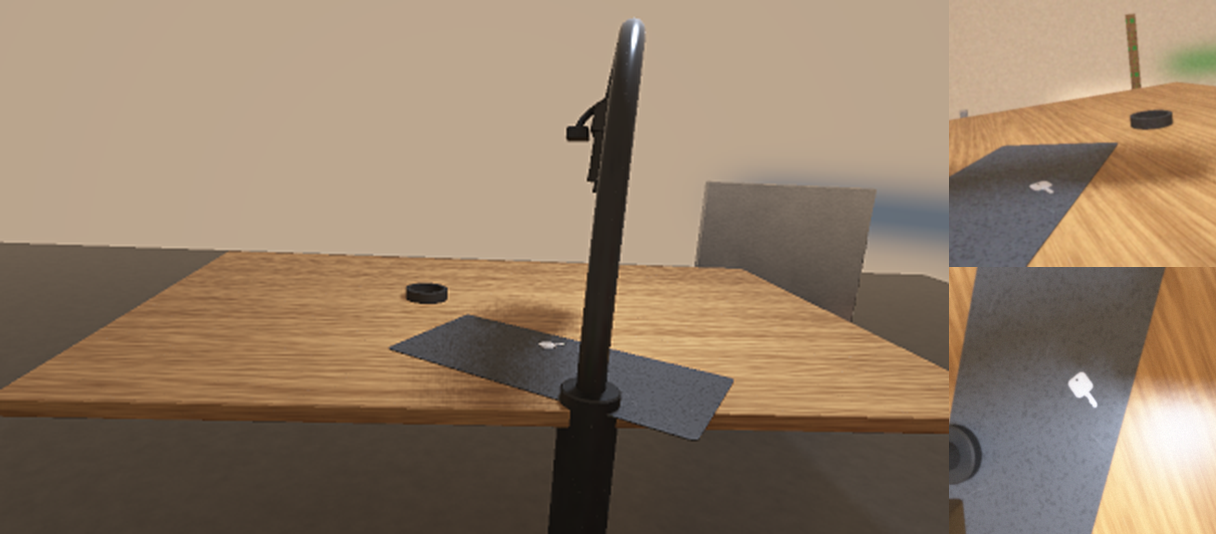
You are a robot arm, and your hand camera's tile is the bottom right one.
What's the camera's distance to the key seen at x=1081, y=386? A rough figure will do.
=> 38 centimetres
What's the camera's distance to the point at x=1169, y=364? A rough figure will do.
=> 36 centimetres
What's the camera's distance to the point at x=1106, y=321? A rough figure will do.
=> 37 centimetres
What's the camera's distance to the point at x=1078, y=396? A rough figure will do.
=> 39 centimetres
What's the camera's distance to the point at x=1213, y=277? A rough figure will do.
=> 34 centimetres
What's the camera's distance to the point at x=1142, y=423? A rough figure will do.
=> 37 centimetres
